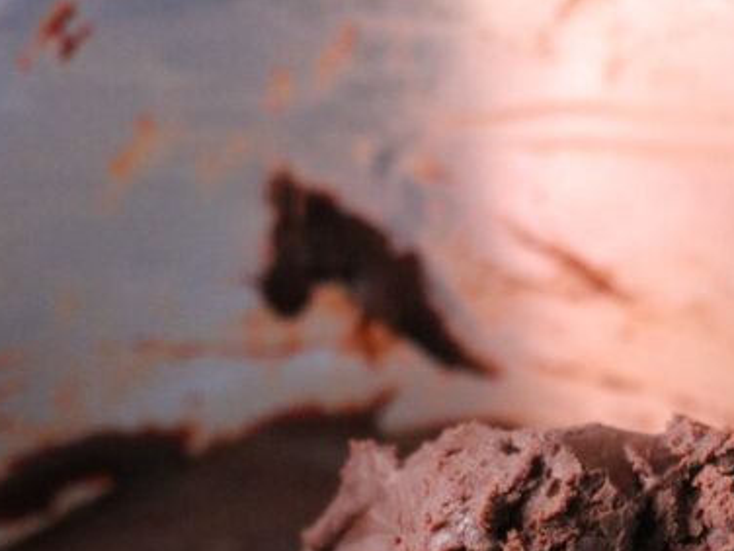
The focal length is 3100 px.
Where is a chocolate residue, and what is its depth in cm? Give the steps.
Pixel: (352, 268)
Edge pixels: (268, 200), (490, 372)
Size in the image = √((490 − 268)² + (372 − 200)²) = 281 px
Actual size ≈ 3.1 cm
Distance = focal length × actual size / size in the image = 3100 × 3.1 / 281 = 34.2 cm
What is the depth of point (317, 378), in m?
0.340
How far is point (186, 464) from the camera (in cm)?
33.8
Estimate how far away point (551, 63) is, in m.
0.331
